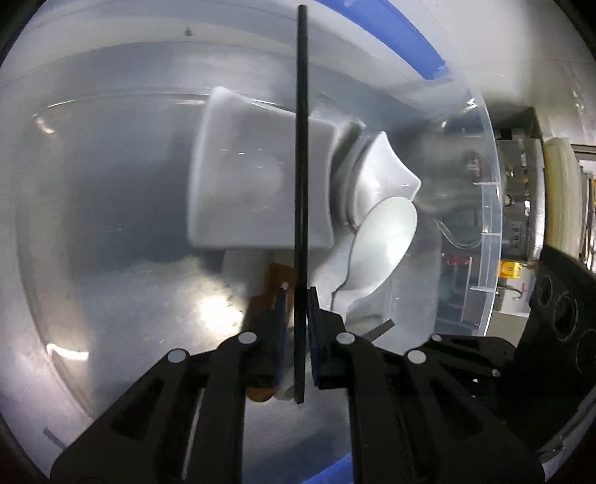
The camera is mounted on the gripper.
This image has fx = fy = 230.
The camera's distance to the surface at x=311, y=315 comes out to 3.8 in.
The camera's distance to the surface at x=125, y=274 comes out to 5.0 in.
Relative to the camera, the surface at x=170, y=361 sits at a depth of 2.5 in.
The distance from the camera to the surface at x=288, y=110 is 7.4 in.
